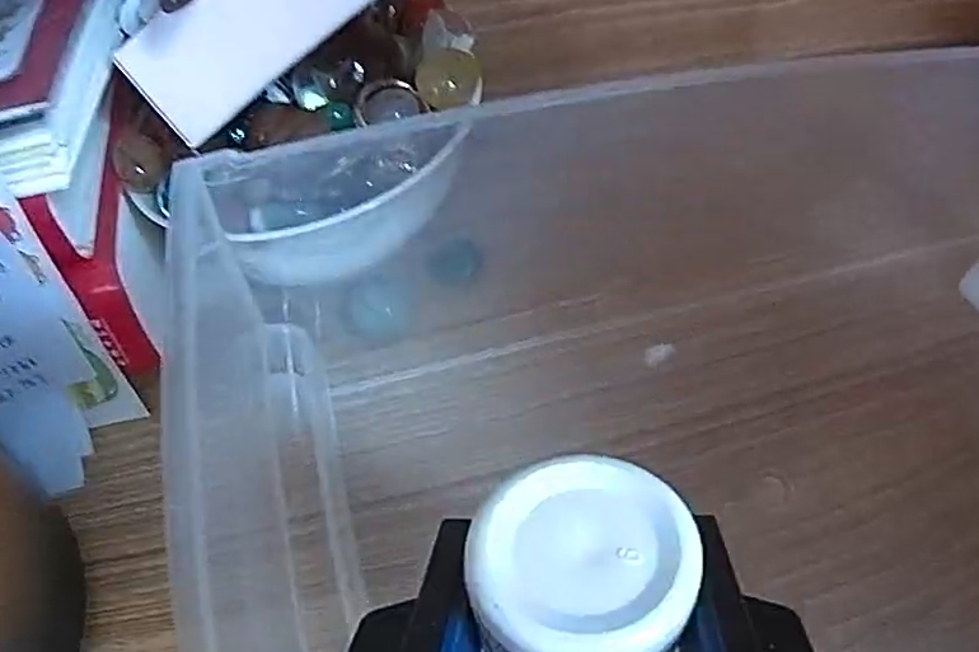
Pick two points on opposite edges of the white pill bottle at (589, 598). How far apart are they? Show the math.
Real size ≈ 2.9 cm
Endpoints: (467, 537), (678, 643)
Size in the image = √((678 - 467)² + (643 - 537)²) = 236 px
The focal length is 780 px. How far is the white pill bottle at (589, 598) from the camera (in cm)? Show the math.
Distance = focal length · real size / size in the image = 780 · 2.9 / 236 = 9.6 cm
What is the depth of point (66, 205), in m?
0.154
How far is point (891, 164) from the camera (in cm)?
22.6
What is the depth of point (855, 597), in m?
0.180
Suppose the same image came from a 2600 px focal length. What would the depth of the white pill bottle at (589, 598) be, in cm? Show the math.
Distance = focal length · real size / size in the image = 2600 · 2.9 / 236 = 31.9 cm
